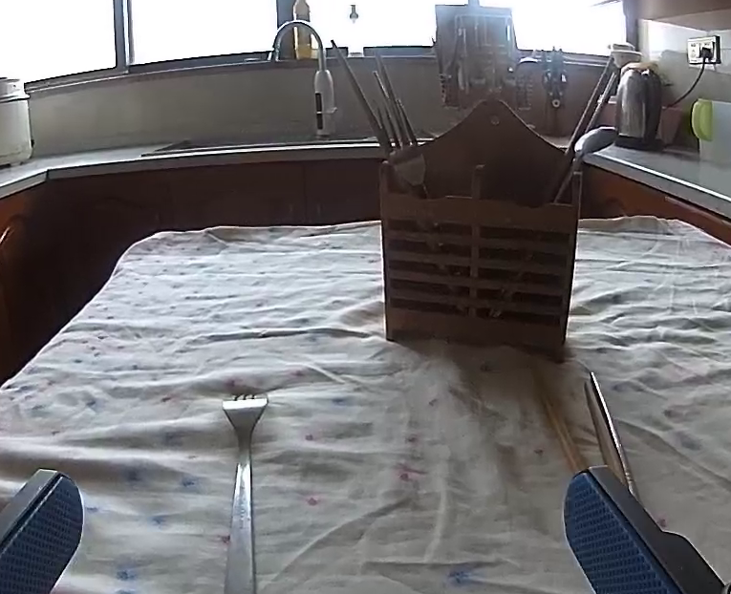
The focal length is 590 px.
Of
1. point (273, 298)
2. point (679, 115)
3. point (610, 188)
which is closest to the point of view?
point (273, 298)

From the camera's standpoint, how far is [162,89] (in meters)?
1.908

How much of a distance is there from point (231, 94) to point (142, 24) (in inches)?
21.33

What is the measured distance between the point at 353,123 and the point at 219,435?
5.573 ft

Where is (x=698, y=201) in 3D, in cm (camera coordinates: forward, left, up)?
(89.0, -57.6, 16.2)

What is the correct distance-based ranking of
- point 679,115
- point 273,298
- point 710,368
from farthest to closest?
point 679,115 > point 273,298 > point 710,368

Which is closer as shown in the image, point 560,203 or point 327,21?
point 560,203

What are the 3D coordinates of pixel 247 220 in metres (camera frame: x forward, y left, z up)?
(1.484, 0.302, 0.198)

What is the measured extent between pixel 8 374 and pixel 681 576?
4.846 ft

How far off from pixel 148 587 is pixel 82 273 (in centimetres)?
148.0

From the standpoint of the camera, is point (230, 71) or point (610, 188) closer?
point (610, 188)

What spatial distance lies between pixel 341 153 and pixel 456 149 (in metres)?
0.992

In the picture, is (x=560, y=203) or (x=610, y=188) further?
(x=610, y=188)

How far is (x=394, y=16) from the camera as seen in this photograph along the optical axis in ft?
6.558

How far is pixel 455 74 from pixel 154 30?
117.4 cm

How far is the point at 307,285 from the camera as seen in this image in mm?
595

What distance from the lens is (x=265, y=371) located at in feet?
1.351

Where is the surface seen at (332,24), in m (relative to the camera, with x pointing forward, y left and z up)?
(1.992, 0.108, 0.995)

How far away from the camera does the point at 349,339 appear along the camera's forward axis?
46.5cm

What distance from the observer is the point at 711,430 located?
1.060ft

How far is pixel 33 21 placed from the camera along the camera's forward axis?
1938 mm

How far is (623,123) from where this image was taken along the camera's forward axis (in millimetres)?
1504

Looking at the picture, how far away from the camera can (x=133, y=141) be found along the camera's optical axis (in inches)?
77.10
